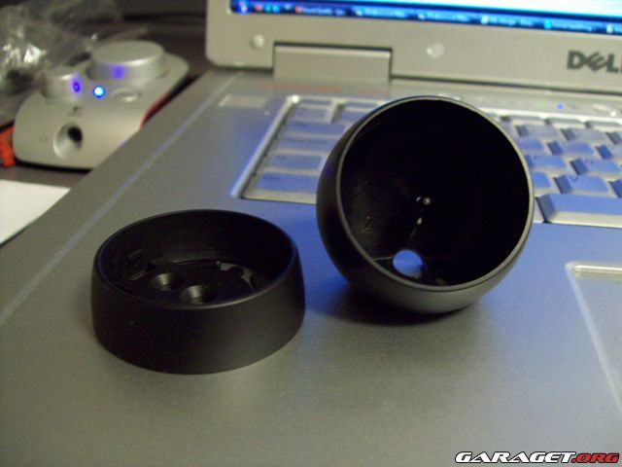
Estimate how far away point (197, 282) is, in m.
0.147
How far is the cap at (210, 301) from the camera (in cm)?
15.5
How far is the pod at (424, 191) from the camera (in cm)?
16.0
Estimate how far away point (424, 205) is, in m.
0.142
